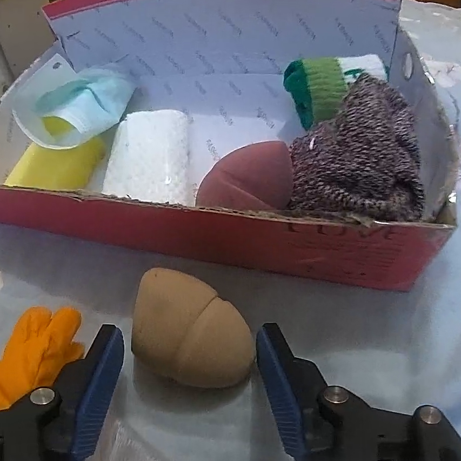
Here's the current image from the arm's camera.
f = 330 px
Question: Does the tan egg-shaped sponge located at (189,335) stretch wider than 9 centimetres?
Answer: No.

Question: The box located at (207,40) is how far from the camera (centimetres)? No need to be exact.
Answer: 22

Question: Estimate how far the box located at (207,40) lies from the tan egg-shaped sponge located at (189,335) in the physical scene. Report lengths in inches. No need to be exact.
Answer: 9

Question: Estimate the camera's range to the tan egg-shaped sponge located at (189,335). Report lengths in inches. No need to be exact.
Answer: 4

